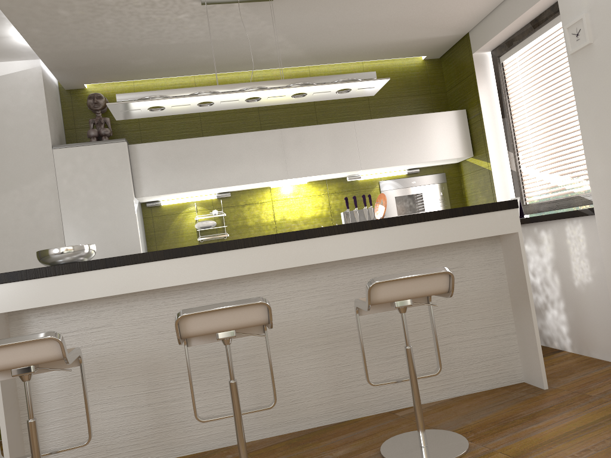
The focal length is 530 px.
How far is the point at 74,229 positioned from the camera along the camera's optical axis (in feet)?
13.0

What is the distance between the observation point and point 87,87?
14.8ft

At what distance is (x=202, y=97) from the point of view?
3.07 metres

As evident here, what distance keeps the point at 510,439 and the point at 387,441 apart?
22.9 inches

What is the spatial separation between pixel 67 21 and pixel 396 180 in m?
2.98

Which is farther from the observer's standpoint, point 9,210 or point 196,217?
point 196,217

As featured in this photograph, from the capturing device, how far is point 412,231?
3029mm

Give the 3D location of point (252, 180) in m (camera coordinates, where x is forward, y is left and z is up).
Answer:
(4.37, 0.44, 0.40)

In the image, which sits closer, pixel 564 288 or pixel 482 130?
pixel 564 288

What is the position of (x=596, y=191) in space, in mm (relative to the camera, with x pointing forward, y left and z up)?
(3219, -1773, 227)

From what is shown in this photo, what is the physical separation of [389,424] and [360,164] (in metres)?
2.31

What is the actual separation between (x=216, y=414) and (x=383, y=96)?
10.8 feet

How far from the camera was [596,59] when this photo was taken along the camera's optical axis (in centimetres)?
308

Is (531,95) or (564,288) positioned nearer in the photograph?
(564,288)

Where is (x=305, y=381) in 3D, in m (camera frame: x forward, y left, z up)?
(3.07, 0.00, -0.88)

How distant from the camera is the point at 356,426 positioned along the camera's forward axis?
9.76 feet

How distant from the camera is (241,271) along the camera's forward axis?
284 centimetres

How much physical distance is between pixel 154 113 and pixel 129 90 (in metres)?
1.56

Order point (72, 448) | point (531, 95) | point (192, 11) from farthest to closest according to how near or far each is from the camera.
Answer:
point (531, 95), point (192, 11), point (72, 448)

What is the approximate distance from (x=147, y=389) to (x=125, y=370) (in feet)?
0.52

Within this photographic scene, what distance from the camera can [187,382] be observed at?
2.95 m

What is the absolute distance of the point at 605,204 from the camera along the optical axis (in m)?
3.16

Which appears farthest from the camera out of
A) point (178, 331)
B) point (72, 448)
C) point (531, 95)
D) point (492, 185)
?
point (492, 185)
